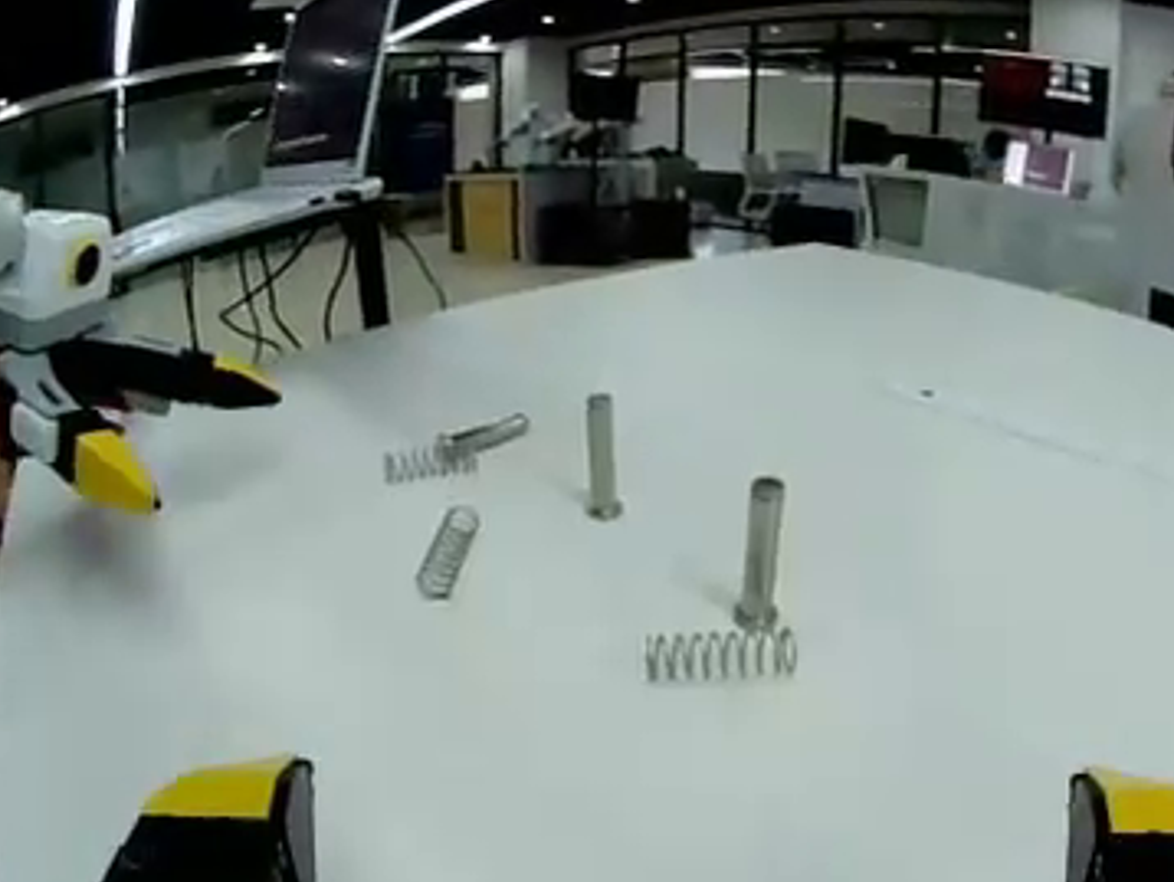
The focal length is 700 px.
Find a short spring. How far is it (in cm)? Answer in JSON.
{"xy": [673, 657], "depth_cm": 24.1}
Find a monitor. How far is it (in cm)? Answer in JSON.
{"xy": [326, 103], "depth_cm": 55.6}
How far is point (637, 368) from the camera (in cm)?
52.6
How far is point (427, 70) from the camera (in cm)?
544.1
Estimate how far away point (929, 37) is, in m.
4.986
